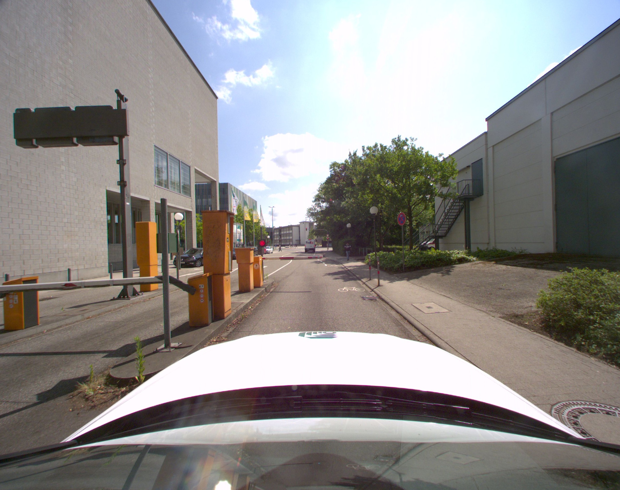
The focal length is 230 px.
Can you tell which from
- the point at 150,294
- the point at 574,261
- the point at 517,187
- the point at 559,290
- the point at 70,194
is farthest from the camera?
the point at 517,187

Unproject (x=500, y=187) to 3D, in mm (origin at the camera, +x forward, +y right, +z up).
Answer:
(13336, 10736, 3152)

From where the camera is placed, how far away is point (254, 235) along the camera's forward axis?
58.6 metres

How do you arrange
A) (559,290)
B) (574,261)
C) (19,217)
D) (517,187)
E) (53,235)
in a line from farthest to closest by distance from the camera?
(517,187), (53,235), (19,217), (574,261), (559,290)

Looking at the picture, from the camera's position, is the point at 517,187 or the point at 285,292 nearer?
the point at 285,292

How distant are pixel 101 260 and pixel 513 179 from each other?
22.6 m

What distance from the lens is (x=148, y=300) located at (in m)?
6.69

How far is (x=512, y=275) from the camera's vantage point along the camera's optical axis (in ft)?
23.7

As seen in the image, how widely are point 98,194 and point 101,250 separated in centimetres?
299

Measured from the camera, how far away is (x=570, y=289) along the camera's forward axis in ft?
11.7

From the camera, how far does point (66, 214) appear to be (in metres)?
10.8

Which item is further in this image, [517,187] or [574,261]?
[517,187]

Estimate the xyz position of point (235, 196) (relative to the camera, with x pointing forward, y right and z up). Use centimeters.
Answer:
(3246, -1112, 655)

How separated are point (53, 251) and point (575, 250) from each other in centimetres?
2229

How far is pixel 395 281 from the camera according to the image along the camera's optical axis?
870 centimetres

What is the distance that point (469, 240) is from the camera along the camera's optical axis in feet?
49.2

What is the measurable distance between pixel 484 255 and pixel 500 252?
0.69m

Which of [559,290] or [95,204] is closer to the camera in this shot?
[559,290]

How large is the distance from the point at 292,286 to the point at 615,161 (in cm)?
1230

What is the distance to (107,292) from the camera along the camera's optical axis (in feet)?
28.1

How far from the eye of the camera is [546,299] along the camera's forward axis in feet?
12.1

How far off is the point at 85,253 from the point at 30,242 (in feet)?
7.51

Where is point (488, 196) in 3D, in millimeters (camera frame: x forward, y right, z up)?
(14168, 10637, 2857)
